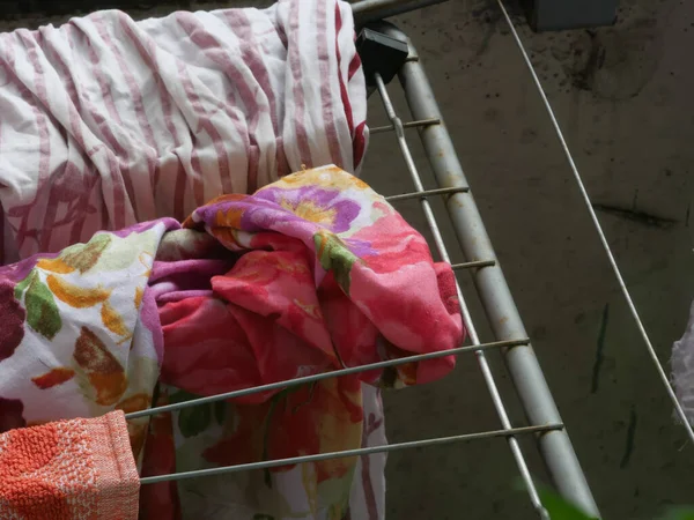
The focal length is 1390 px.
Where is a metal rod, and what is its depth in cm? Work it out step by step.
Pixel: (348, 452)
Endpoints: (140, 480), (560, 424)
Apparent size = sqrt((560 - 140)**2 + (480 - 424)**2) = 424 px
Real size ~ 33.0 cm
Distance from the camera = focal length * real size / apparent size = 1390 * 33.0 / 424 = 108.2 cm
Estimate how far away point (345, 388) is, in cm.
121.6
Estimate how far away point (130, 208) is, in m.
1.29
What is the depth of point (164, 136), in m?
1.33
